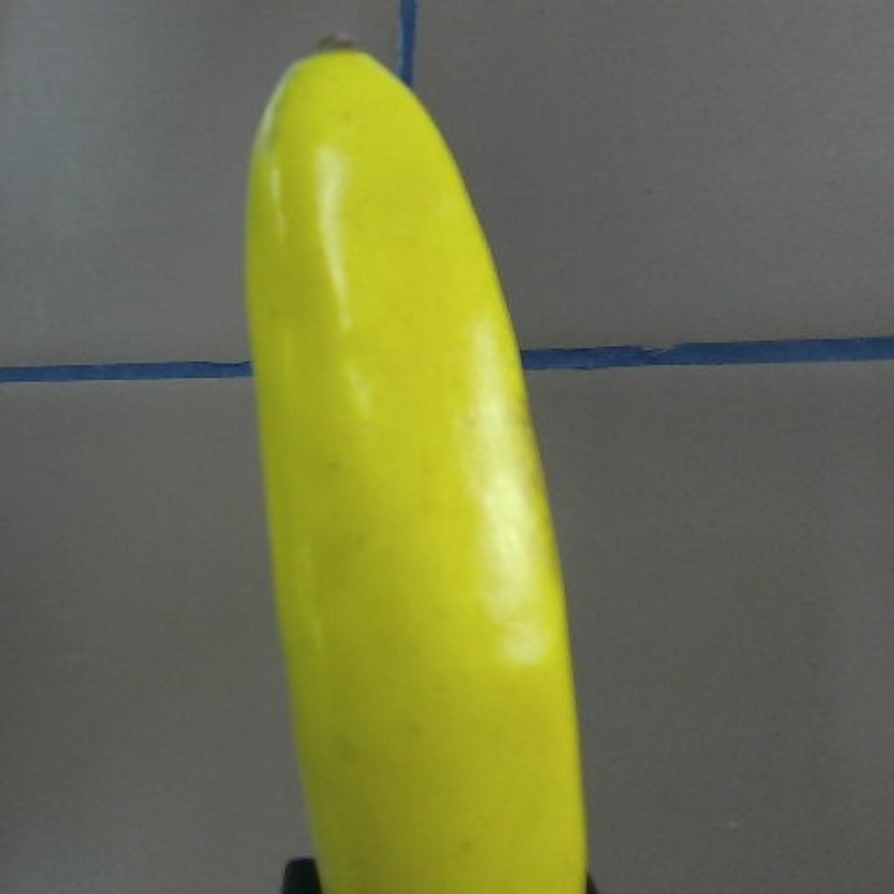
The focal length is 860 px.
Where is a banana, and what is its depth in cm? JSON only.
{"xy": [418, 572], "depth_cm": 10.9}
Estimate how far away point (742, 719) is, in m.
0.36
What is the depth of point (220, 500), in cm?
46.7
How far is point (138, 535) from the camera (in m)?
0.48
